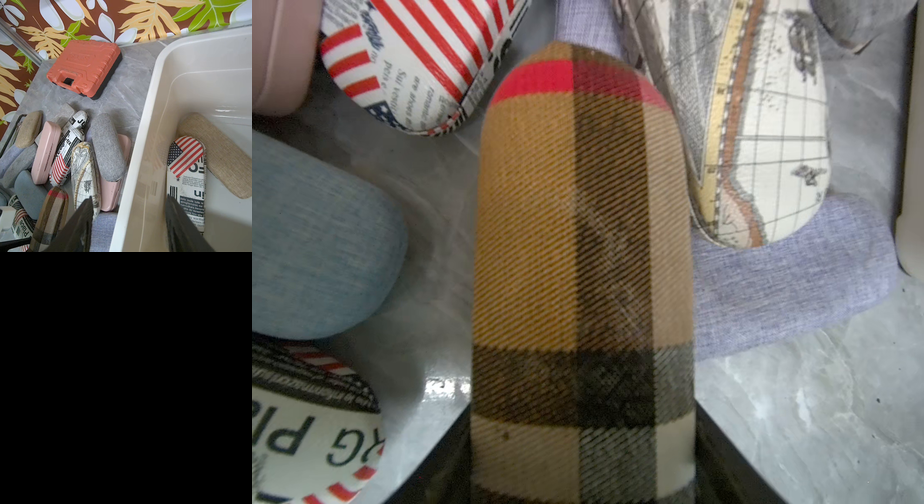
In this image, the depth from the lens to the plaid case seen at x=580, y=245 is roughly 6.5cm.
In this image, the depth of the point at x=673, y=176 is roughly 7.4cm.
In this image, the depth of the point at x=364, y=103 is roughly 10.8cm.
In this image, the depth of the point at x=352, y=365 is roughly 12.5cm.
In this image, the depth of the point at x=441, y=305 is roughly 13.4cm.
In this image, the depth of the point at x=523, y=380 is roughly 6.5cm.
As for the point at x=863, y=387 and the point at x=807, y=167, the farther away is the point at x=863, y=387.
